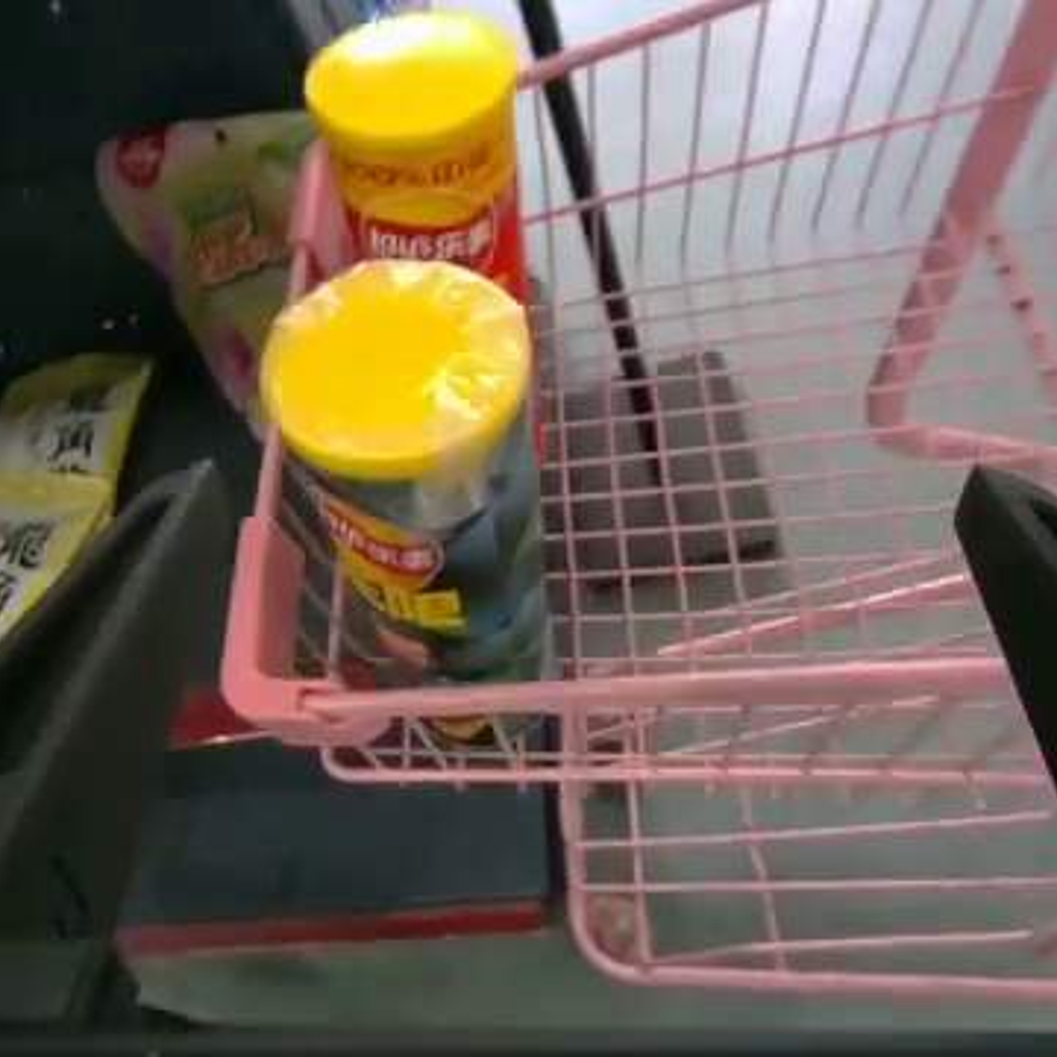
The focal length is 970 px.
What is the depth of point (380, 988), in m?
0.95
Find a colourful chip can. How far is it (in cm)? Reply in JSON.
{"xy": [394, 356], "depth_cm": 23.7}
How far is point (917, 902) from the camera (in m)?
0.89
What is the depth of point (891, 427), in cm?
70.4
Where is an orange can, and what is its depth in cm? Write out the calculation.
Location: (415, 74)
Edge pixels: (332, 164), (514, 156)
Size in pixels = √((514 − 332)² + (164 − 156)²) = 182 px
Real size ≈ 6.1 cm
Distance from the camera = focal length × real size / size in pixels = 970 × 6.1 / 182 = 32.5 cm
